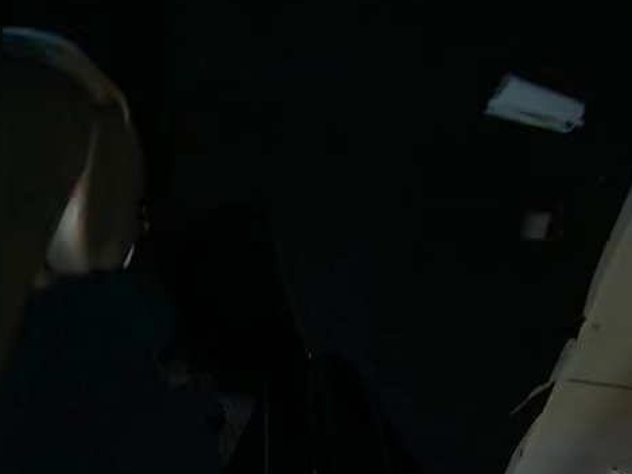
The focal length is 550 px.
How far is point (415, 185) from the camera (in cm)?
52.2
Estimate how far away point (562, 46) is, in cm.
49.1
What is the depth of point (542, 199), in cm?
54.9
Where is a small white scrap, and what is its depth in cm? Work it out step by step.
Pixel: (523, 103)
Edges: (532, 124), (541, 88)
Apparent size = √((541 − 532)² + (124 − 88)²) = 37 px
True size ≈ 3.3 cm
Depth = focal length × true size ÷ apparent size = 550 × 3.3 ÷ 37 = 49.1 cm
